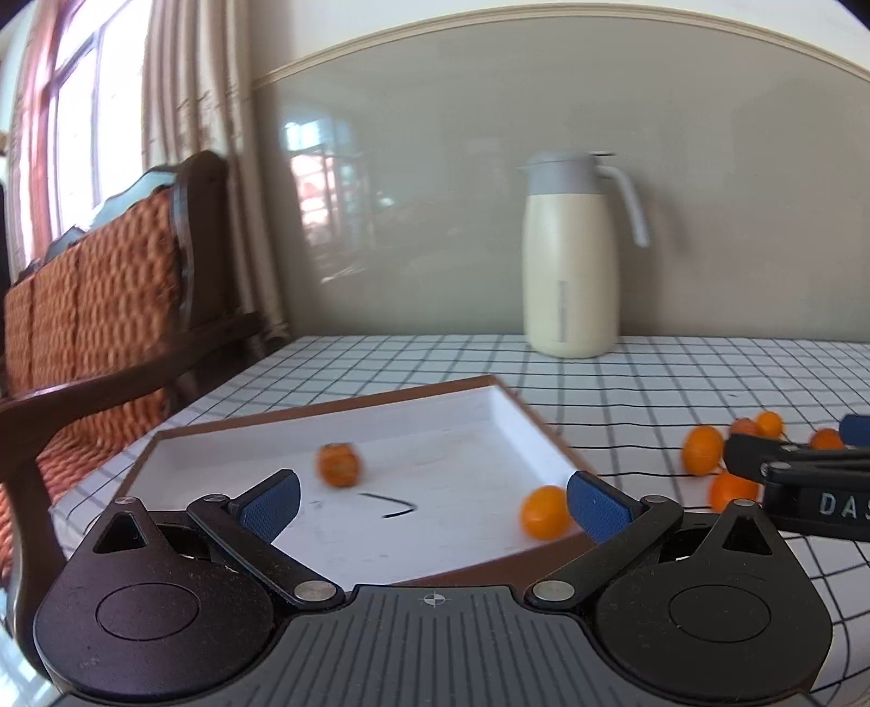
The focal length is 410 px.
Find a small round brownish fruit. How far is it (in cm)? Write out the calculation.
Location: (340, 467)
Edges: (339, 443), (339, 487)
Span in pixels = 487 − 443 = 44 px
Actual span ≈ 3.5 cm
Distance from the camera = focal length × actual span ÷ span in pixels = 410 × 3.5 ÷ 44 = 32.6 cm
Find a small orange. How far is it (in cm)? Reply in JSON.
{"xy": [702, 445], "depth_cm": 25.6}
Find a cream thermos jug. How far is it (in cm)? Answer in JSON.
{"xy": [569, 239], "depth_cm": 47.2}
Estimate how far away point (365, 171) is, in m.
0.650
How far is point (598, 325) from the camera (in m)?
0.505
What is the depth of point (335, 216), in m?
0.697
